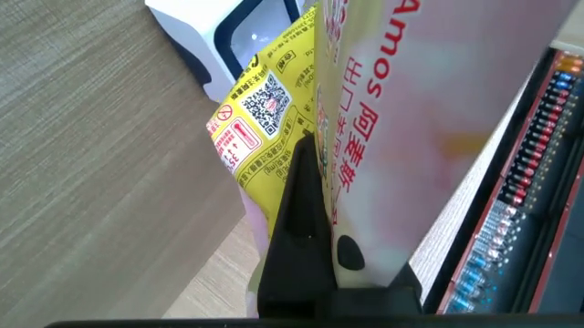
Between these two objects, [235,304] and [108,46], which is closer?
[108,46]

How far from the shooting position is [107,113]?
8.47 inches

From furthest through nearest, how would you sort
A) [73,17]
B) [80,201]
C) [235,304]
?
[235,304], [80,201], [73,17]

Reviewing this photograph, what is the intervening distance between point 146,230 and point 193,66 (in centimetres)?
17.3

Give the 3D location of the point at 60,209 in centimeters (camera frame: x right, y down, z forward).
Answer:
(-17.3, 3.4, 22.2)

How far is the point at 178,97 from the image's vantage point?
0.259 metres

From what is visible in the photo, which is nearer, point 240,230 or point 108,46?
point 108,46

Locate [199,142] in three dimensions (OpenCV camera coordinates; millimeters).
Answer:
(-93, -22, 306)

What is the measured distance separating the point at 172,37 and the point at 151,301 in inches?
12.30

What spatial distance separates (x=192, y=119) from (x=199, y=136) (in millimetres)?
23

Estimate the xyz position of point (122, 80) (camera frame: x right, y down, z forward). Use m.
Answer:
(-0.121, -0.060, 0.213)

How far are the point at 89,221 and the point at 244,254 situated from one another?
18.7 centimetres

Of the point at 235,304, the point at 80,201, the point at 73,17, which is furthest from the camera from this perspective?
the point at 235,304

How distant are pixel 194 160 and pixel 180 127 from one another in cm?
4.8

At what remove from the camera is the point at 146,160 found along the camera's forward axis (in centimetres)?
26.3

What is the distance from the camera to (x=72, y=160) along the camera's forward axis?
8.33 inches

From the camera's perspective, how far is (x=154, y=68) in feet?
0.750

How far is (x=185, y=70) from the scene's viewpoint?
252 millimetres

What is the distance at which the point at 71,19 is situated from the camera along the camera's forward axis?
172 mm

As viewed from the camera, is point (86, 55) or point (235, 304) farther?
point (235, 304)

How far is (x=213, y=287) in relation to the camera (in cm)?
37.2

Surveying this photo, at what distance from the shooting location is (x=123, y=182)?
25.5cm

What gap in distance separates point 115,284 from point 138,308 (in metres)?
0.068
